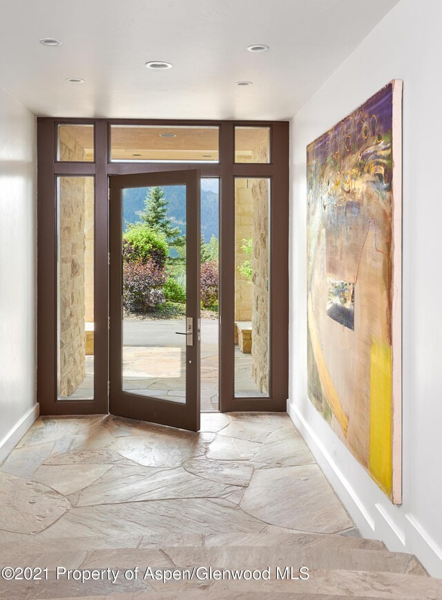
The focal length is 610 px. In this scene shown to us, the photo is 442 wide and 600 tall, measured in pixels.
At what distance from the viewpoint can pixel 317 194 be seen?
168 inches

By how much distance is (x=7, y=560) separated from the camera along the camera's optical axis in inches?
101

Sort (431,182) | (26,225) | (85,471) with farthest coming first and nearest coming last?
1. (26,225)
2. (85,471)
3. (431,182)

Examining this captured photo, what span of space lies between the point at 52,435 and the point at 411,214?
356 centimetres

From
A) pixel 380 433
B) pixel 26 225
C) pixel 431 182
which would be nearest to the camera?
pixel 431 182

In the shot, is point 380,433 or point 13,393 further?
point 13,393

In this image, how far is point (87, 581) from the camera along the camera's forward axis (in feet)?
7.47

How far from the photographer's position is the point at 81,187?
5922mm

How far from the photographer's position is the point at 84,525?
130 inches

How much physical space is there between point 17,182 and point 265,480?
9.71ft

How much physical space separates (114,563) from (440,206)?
1950 millimetres

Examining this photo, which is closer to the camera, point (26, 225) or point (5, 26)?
point (5, 26)

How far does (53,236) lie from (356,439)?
11.2 ft

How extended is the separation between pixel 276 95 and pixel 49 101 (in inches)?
70.6

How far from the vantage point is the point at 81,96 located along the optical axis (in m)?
4.62

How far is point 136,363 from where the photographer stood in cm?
543

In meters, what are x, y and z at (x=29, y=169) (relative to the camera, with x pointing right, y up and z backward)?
(-1.64, 1.11, -5.18)

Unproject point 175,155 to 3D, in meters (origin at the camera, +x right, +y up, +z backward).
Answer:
(-0.43, 1.34, -5.62)

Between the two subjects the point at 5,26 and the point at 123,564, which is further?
the point at 5,26

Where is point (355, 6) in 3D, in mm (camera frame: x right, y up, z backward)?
(639, 1396, -2881)

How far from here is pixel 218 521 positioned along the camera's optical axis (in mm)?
3379

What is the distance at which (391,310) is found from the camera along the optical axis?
2.77m

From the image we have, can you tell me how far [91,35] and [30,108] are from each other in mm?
2008
